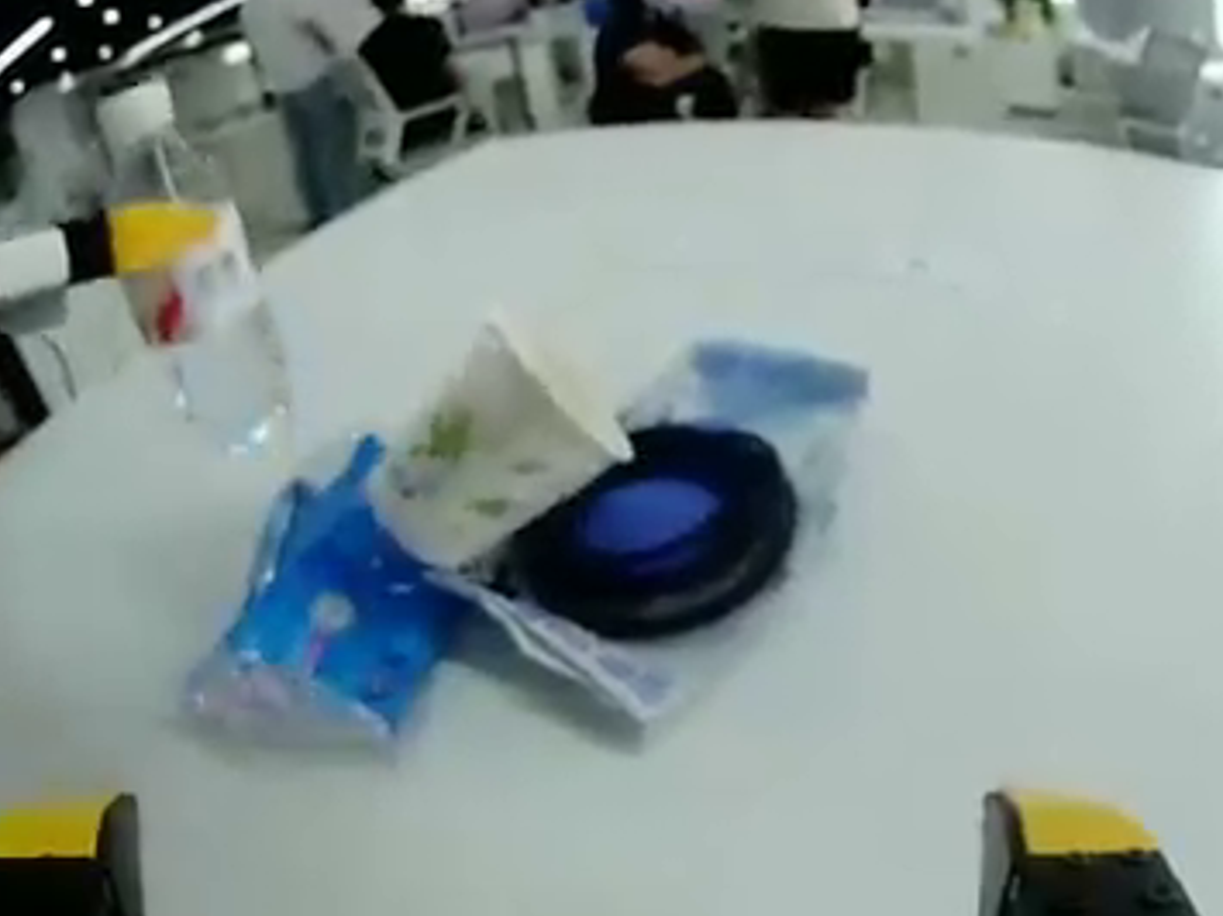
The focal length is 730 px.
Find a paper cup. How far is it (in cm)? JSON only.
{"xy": [518, 432], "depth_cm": 23.9}
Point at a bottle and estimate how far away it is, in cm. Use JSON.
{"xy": [218, 328], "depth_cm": 28.7}
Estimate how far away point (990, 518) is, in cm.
27.1
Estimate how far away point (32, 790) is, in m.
0.242
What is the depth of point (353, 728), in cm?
24.2
